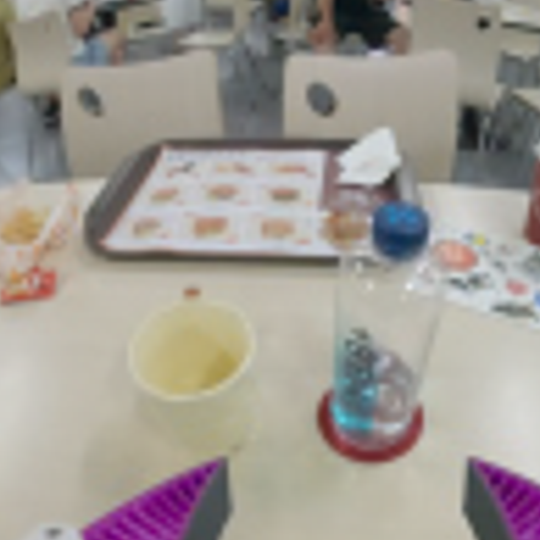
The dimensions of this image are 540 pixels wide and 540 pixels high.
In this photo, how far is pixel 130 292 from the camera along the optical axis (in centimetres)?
54.0

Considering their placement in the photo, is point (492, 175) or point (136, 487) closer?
point (136, 487)

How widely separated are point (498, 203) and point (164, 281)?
1.530 feet

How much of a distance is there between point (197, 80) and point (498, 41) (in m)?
1.245

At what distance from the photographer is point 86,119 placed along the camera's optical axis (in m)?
0.925

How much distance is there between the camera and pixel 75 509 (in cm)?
34.2

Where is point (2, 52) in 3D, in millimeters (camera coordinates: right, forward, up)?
(-1561, 2210, 1203)

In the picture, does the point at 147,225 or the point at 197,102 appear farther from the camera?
the point at 197,102

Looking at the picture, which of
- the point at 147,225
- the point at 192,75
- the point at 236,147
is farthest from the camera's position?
the point at 192,75

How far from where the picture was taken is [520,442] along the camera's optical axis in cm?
35.8

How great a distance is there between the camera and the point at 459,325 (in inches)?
18.37

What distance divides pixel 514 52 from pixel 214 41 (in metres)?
1.758

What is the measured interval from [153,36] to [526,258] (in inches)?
135.02

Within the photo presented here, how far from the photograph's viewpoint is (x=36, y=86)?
2.126 m

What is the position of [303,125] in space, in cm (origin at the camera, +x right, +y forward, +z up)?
(5.4, 85.3, 26.2)

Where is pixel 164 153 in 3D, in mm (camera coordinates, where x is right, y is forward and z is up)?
(-182, 788, 194)

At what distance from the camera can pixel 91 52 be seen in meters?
2.182

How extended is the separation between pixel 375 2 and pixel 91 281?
241.9 cm

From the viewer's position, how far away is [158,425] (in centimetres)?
40.5

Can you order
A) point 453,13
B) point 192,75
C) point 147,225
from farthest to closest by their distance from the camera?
point 453,13 > point 192,75 > point 147,225

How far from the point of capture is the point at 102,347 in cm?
47.8

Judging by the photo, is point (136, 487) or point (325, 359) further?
point (325, 359)

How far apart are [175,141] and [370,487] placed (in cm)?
63.3
